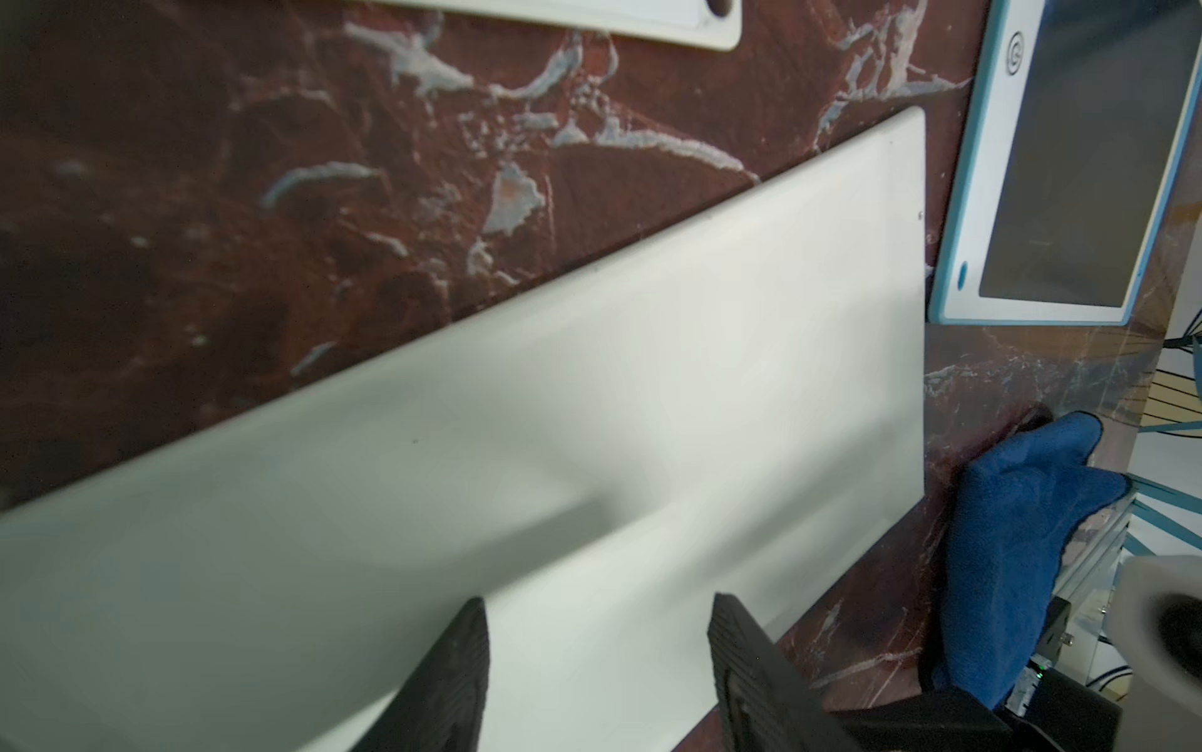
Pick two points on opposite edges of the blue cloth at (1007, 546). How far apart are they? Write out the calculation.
True span: about 18.1 cm
Edges: (931, 678), (1085, 413)
Span in pixels = sqrt((1085 - 931)^2 + (678 - 413)^2) = 306 px
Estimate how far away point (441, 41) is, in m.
0.07
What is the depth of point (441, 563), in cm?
9.1
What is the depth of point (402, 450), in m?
0.08
